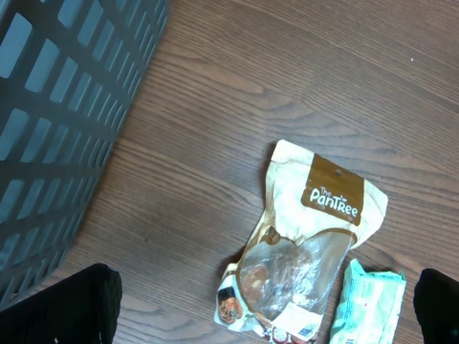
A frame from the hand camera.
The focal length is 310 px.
[request] How far the fingers are from the dark grey slatted basket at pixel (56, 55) in cm? A rough figure will do. Just the number.
[reply] 16
[request] To point the jaws dead-on at the teal packet, how much should they move horizontally and vertically in the gripper frame in cm? A rough figure will do. Just the number. Count left and up as positive.
[reply] (-12, -24)
[request] what sideways move puts the gripper in line with the PaniTree treat pouch at pixel (324, 211) in cm? A rough figure will do. Just the number. Positive means left.
[reply] -6
[request] Tell me the along-axis distance from the gripper's tips to the teal packet. [cm] A rough figure will do. Just the number.
[reply] 17
